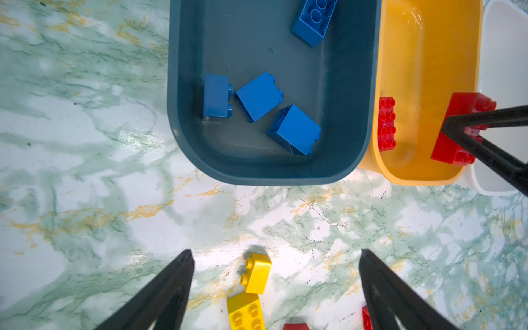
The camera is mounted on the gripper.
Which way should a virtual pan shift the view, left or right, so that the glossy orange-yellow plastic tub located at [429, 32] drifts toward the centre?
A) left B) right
B
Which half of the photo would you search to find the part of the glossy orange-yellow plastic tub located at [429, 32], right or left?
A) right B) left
A
